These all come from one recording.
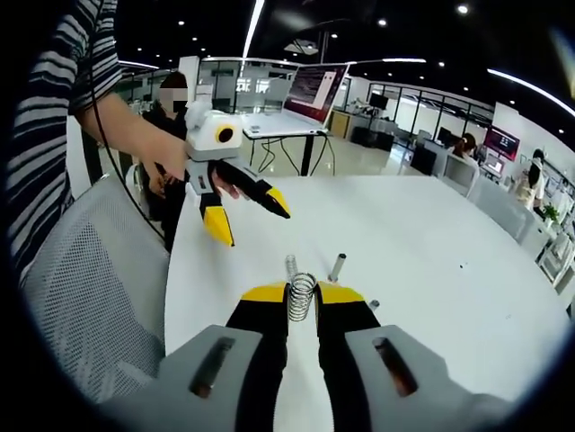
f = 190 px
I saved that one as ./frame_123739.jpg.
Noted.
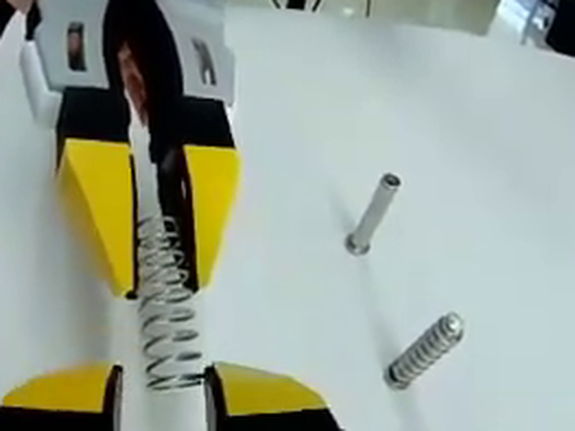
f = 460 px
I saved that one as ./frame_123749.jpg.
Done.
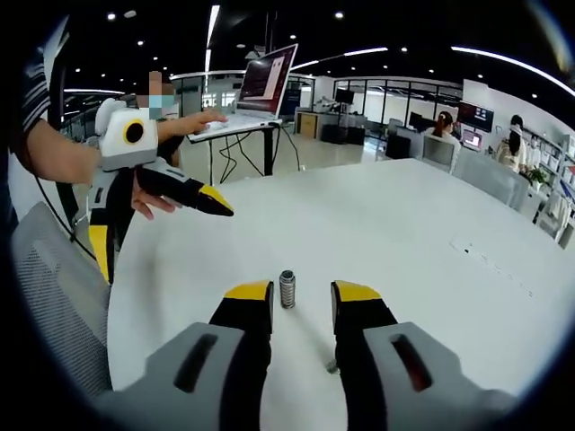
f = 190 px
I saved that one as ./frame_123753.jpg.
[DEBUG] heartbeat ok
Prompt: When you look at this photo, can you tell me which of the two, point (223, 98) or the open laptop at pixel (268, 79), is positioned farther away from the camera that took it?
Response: Point (223, 98)

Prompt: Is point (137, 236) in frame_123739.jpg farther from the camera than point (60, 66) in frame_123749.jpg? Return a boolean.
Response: True

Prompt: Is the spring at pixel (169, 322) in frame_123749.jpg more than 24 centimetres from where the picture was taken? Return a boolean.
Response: False

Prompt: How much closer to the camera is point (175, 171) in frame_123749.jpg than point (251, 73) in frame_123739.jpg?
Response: 422.3 centimetres

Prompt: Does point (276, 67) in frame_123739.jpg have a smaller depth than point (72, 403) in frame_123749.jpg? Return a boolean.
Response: False

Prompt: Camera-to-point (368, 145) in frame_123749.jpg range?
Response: About 41.6 centimetres

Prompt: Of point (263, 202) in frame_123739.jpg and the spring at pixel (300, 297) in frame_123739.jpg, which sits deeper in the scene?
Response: Point (263, 202) in frame_123739.jpg

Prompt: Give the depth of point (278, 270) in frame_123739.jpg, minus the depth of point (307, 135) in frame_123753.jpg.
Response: -470.2 centimetres

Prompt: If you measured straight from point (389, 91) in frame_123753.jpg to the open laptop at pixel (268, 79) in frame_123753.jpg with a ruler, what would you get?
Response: About 564.7 centimetres

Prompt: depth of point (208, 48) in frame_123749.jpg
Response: About 17.4 centimetres

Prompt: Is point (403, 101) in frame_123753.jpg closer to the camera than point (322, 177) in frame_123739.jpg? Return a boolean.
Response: False

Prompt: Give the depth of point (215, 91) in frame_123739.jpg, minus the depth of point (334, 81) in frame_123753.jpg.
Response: -66.7 centimetres

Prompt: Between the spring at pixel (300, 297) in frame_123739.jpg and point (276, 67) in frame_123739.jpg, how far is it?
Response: About 596.6 centimetres

